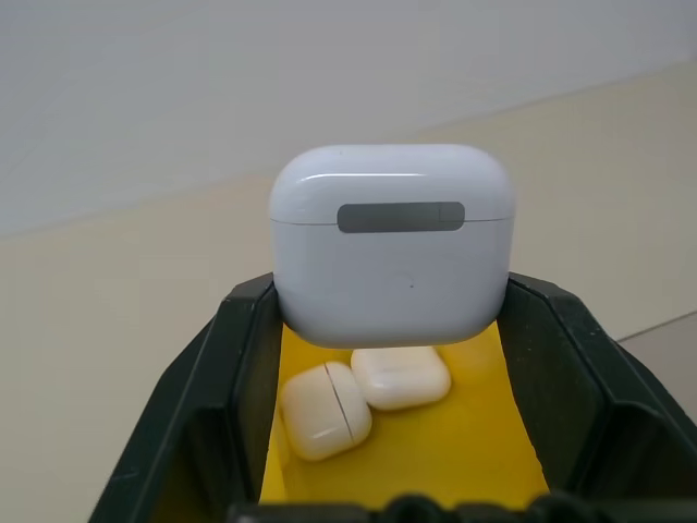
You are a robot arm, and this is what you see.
Wider than 3.2 centimetres? I mean the white case. (Y/N)
=> Y
What's the depth of the white case in this frame?
=> 8.1 centimetres
